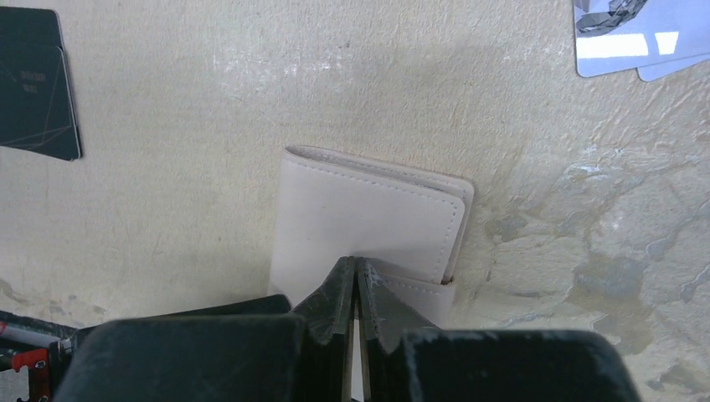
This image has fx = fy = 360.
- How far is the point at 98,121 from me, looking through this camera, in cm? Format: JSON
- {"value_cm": 17.9}
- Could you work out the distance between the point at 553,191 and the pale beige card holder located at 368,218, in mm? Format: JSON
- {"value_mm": 72}
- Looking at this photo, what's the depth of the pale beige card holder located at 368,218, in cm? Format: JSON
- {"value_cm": 15.0}
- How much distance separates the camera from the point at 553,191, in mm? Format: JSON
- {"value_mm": 138}
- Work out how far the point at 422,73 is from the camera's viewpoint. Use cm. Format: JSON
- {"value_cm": 13.6}
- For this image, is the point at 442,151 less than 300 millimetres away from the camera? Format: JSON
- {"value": true}
